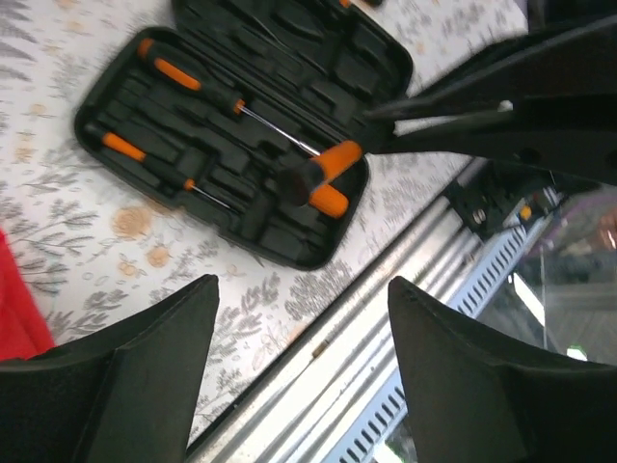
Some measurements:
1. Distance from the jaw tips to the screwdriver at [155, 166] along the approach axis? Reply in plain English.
The screwdriver at [155, 166] is 168 mm ahead.
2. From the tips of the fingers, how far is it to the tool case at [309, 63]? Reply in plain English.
330 mm away.
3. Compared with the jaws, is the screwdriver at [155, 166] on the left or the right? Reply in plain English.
Left, that's it.
